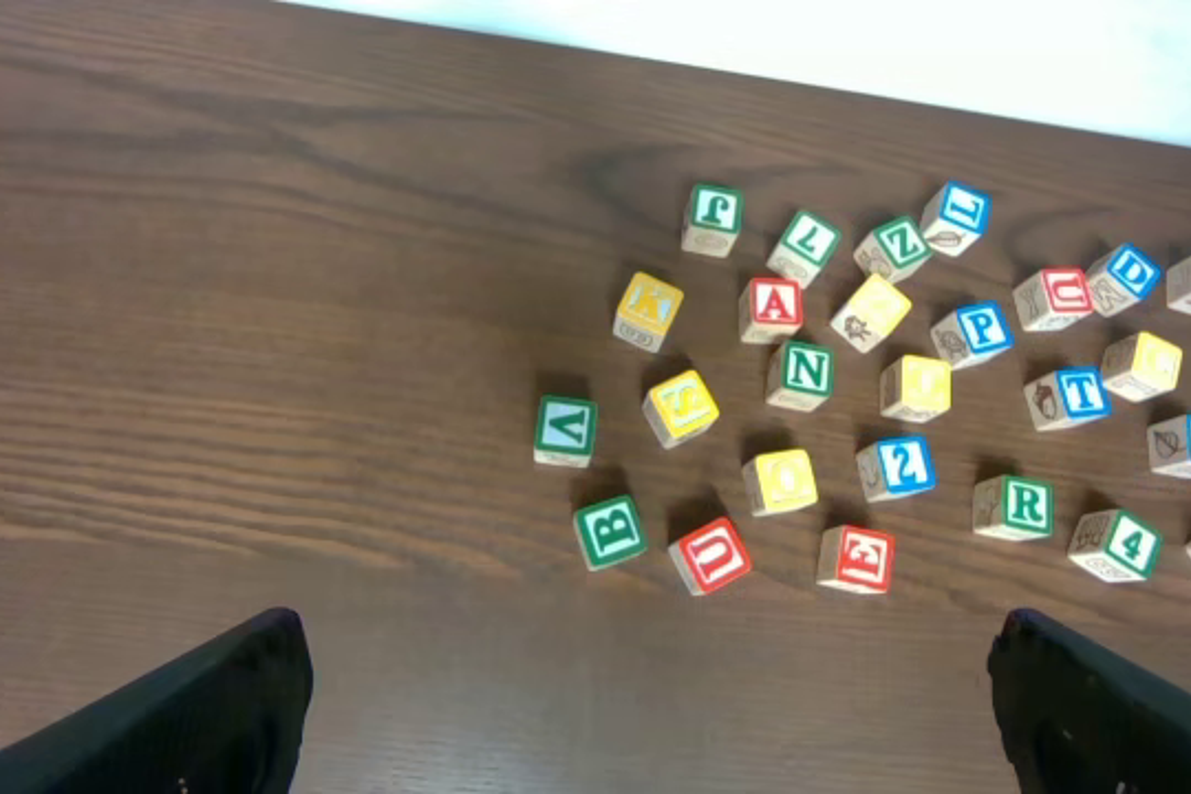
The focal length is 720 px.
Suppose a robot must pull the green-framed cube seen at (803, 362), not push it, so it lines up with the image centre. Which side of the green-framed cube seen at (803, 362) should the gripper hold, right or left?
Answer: left
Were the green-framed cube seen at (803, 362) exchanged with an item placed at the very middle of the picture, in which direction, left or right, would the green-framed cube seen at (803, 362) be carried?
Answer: left
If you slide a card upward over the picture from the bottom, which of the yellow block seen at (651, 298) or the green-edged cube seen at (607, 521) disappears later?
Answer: the yellow block
